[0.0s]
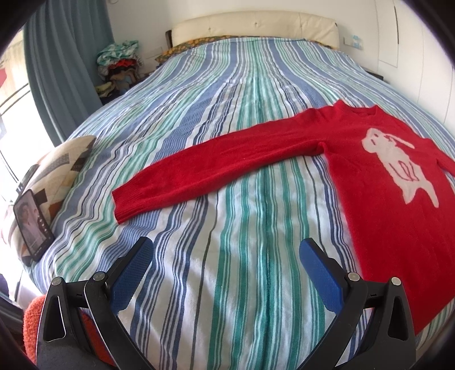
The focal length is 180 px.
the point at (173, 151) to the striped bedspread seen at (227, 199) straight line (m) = 0.139
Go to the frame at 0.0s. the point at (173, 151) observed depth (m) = 0.277
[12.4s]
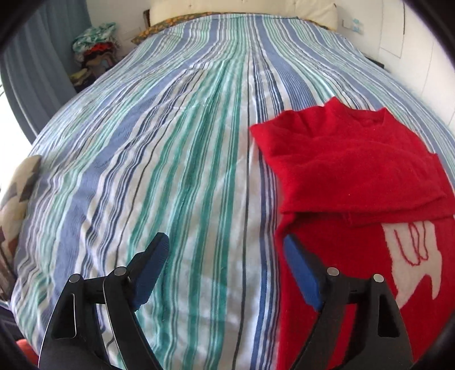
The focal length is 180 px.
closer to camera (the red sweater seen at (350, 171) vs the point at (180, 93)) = red sweater seen at (350, 171)
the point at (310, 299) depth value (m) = 0.062
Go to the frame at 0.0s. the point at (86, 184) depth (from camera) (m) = 0.268
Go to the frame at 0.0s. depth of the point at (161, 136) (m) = 0.325
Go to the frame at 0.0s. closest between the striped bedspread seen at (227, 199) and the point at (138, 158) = striped bedspread seen at (227, 199)
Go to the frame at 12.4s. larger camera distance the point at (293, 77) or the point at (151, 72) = point at (151, 72)
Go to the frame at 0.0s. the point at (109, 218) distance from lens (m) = 0.204
